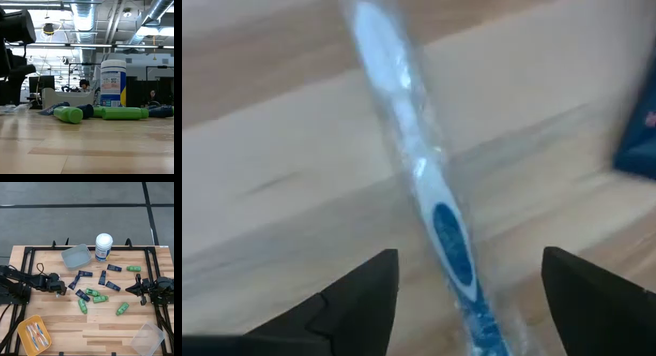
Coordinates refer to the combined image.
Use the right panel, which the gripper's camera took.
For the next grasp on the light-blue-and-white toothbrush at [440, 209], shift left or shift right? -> left
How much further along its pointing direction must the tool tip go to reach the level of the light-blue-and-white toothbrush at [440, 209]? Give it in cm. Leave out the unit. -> 2.7
